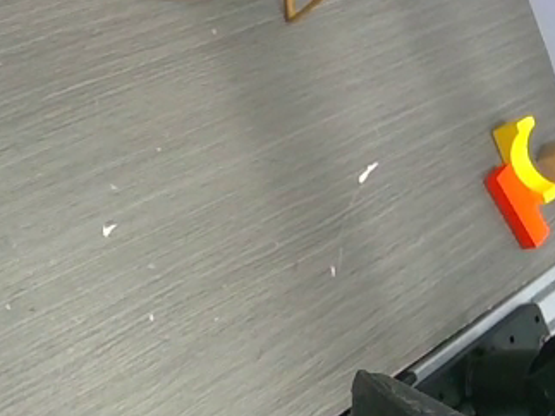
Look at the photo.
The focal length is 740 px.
<question>Depth-wise, which is further back, the spot at 4,35 or the spot at 390,217?
(A) the spot at 390,217
(B) the spot at 4,35</question>
<answer>A</answer>
<question>Estimate the real-world distance between the spot at 4,35 and the spot at 390,217.
(A) 130.9 cm
(B) 65.7 cm
(C) 16.5 cm
(D) 33.0 cm</question>
<answer>D</answer>
<question>From this vantage point, how far off is the spot at 182,258?
(A) 100.1 cm
(B) 203.6 cm
(C) 413.9 cm
(D) 49.2 cm</question>
<answer>D</answer>
<question>Compute the depth of the spot at 129,78 in camera coordinates.
(A) 49.5 cm
(B) 30.7 cm
(C) 79.8 cm
(D) 19.0 cm</question>
<answer>A</answer>
<question>What's the distance to the spot at 145,107 from the camera position?
(A) 49.8 cm
(B) 24.5 cm
(C) 12.1 cm</question>
<answer>A</answer>
<question>How much distance separates the camera from the spot at 6,31?
(A) 44.7 cm
(B) 81.1 cm</question>
<answer>A</answer>
